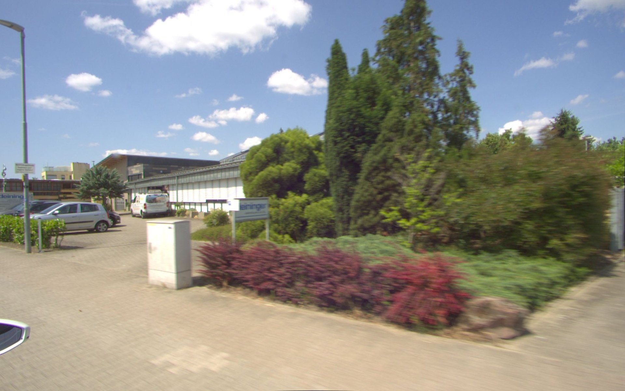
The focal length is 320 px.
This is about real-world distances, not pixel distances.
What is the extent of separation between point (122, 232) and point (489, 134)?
36746 mm

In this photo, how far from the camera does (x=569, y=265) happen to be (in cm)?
563

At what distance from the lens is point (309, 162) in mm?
10158

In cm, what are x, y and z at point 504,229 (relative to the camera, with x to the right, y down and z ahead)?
(359, 50, 598)

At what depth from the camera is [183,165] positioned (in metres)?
55.2

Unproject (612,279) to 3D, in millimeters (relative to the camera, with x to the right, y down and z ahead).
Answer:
(5624, 1398, 6007)

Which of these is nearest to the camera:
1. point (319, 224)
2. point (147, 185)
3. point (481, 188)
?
point (481, 188)

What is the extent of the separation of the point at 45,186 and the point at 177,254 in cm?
7130

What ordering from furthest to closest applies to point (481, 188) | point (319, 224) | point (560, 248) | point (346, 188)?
1. point (319, 224)
2. point (346, 188)
3. point (481, 188)
4. point (560, 248)

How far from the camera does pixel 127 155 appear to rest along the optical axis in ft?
182

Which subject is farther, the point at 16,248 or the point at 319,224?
the point at 16,248

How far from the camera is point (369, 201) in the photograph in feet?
22.9

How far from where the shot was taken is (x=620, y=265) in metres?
7.23

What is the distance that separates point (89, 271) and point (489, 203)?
8.24 meters

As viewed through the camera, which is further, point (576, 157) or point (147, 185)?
point (147, 185)

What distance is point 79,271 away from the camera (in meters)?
6.88

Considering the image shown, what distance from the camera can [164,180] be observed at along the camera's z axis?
28.6 metres

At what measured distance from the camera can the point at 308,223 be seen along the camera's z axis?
11.4 meters

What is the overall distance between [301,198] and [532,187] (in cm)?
598

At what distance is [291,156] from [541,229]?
669 centimetres

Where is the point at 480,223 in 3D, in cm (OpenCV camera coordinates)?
(300, 38, 570)

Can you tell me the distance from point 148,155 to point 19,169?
5282cm

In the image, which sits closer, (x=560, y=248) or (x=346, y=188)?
(x=560, y=248)
